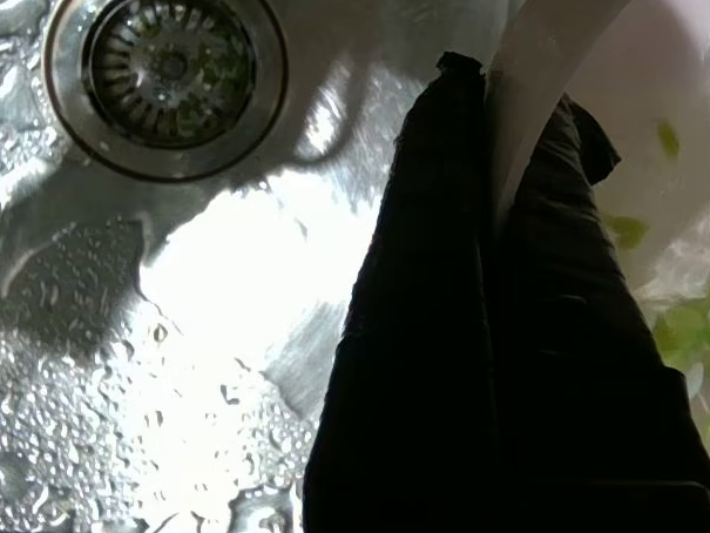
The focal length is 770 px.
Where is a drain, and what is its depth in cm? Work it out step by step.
Position in the image: (162, 48)
Edge pixels: (46, 66), (284, 66)
Apparent size = 284 - 46 = 238 px
Real size ≈ 11.7 cm
Distance from the camera = focal length · real size / apparent size = 770 · 11.7 / 238 = 37.9 cm
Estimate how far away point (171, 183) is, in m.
0.40
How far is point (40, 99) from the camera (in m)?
0.38
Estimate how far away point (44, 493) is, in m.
0.41
